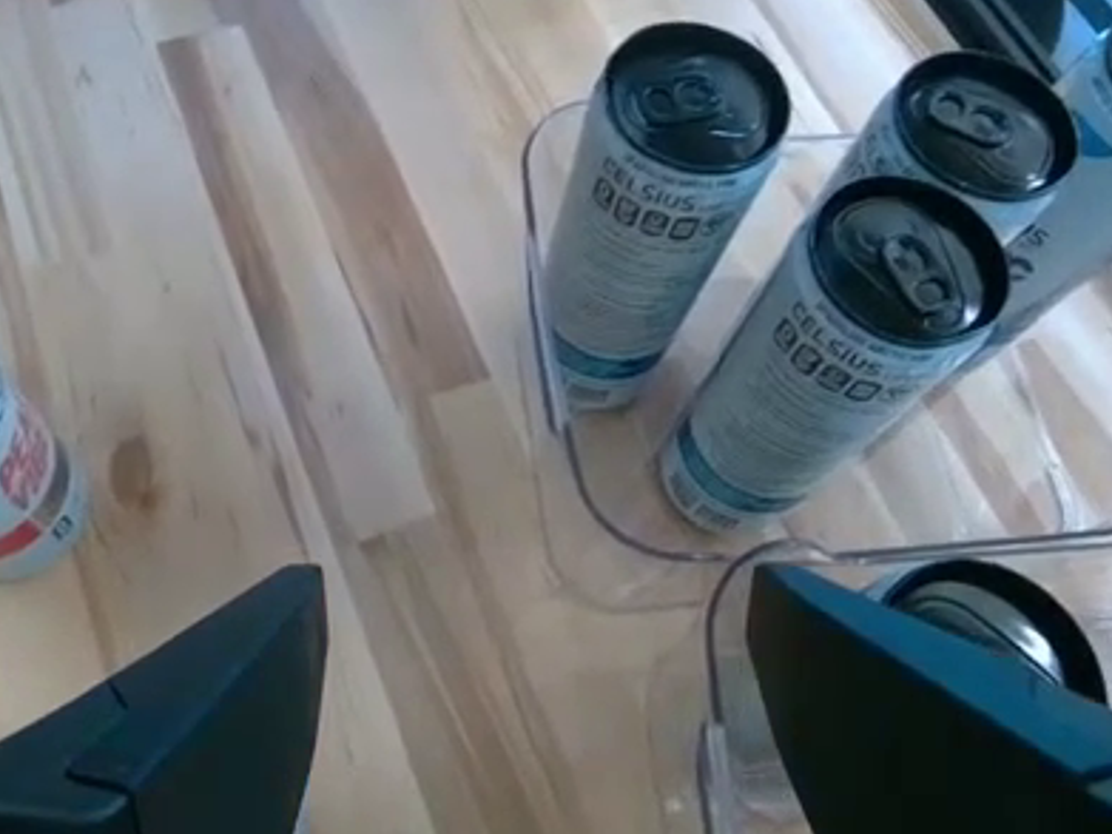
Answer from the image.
**Question:** The soda can @ (865, 323) less wide than 2.3 cm?
1. No 2. Yes
**Answer:** 1.

**Question:** How far away from the viewer does the soda can @ (865, 323) sit?
1. 6.8 cm 2. 12.6 cm 3. 23.5 cm
**Answer:** 3.

